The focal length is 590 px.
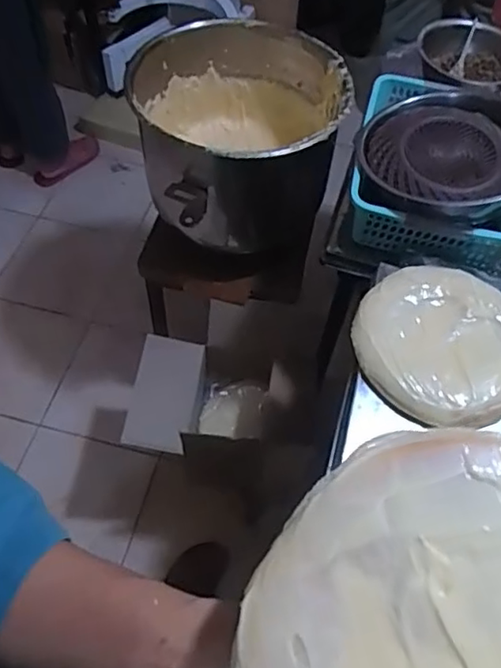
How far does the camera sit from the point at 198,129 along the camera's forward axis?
1165 mm

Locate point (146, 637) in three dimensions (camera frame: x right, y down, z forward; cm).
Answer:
(-4.9, 14.2, 29.8)

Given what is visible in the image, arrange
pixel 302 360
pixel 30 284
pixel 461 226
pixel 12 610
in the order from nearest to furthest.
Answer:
pixel 12 610 → pixel 461 226 → pixel 302 360 → pixel 30 284

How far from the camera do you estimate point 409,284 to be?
707mm

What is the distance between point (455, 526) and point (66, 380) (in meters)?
1.354

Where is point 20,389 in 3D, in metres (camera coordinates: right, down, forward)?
(-0.565, 0.129, 1.503)

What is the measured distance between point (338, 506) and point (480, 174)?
659 mm

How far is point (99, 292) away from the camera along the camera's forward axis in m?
1.575

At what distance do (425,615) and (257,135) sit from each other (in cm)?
105.6

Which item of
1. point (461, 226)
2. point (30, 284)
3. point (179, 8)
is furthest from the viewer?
point (179, 8)

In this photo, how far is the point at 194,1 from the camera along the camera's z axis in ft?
5.835

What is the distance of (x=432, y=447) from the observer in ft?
0.865

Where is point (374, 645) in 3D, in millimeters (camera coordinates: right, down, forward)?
(49, 121, 245)

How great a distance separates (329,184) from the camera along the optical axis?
1.061 m

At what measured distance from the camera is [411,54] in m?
1.053

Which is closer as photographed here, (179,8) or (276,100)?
(276,100)

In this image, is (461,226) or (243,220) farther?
(243,220)

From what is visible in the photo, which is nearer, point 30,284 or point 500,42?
point 500,42

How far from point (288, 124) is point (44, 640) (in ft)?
3.283

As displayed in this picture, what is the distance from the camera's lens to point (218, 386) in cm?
124.3

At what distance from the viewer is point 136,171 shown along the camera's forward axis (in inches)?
74.89

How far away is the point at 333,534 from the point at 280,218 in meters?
0.812

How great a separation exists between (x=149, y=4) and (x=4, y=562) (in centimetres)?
180.3
